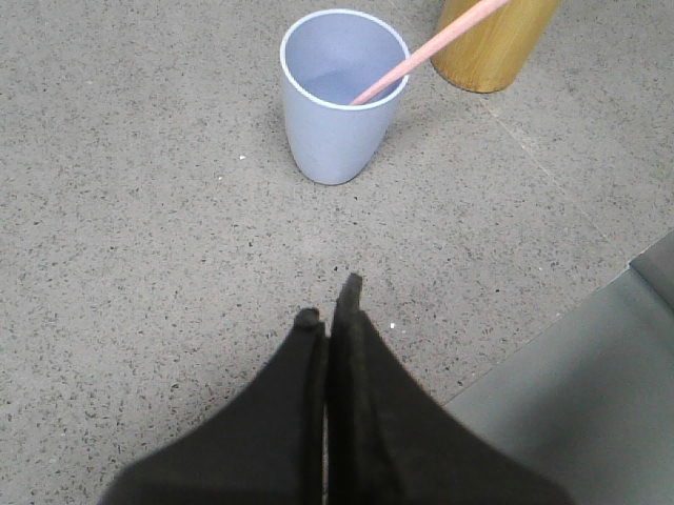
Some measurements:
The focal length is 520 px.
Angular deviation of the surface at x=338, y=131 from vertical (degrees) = 8
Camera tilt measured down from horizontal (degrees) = 65
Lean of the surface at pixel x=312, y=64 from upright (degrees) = 0
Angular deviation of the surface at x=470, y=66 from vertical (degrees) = 0
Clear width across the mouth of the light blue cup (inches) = 3
